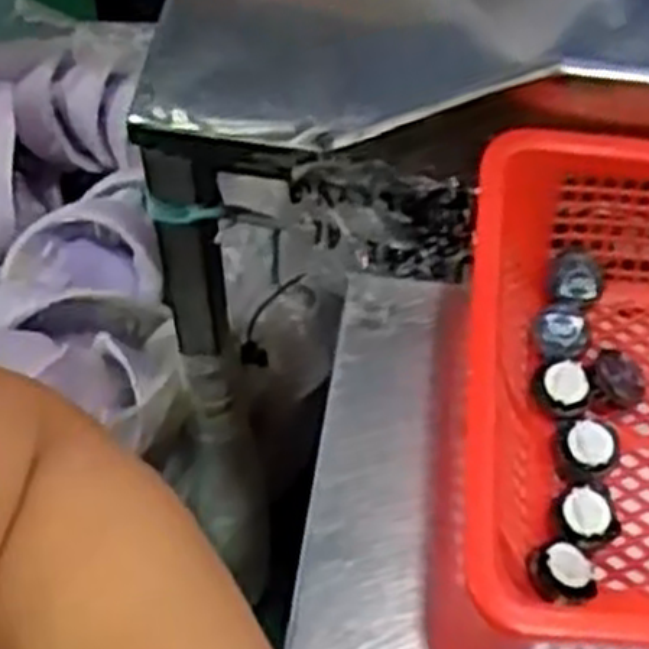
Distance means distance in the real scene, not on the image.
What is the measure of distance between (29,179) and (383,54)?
22.46 inches

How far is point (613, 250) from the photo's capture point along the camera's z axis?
0.54 meters

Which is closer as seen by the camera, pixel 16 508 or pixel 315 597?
pixel 16 508

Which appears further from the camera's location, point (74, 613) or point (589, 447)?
point (589, 447)

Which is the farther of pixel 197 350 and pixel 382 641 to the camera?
pixel 197 350

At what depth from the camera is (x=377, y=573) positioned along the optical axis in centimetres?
47.9

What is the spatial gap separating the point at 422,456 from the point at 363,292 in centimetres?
8.9

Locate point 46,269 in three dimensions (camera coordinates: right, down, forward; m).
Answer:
(-0.251, -0.050, 1.048)

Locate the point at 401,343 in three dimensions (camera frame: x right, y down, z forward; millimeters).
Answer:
(36, 9, 537)

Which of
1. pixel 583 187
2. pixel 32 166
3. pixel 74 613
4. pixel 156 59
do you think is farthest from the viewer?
pixel 32 166

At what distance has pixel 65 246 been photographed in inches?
40.94

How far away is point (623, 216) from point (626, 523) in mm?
144

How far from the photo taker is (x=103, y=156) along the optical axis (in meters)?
1.14

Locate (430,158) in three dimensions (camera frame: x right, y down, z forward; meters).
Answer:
(0.053, -0.083, 0.561)

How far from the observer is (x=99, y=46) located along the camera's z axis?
110.6 centimetres

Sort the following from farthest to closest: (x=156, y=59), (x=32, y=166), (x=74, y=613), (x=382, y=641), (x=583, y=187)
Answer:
1. (x=32, y=166)
2. (x=156, y=59)
3. (x=583, y=187)
4. (x=382, y=641)
5. (x=74, y=613)

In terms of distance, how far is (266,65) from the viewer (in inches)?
27.61

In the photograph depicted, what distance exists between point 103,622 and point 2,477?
56 mm

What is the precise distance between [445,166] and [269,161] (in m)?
0.09

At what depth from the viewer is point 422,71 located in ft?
2.44

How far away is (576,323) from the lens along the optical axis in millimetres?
519

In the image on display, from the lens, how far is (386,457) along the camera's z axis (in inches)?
19.97

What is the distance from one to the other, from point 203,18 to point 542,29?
0.22 m
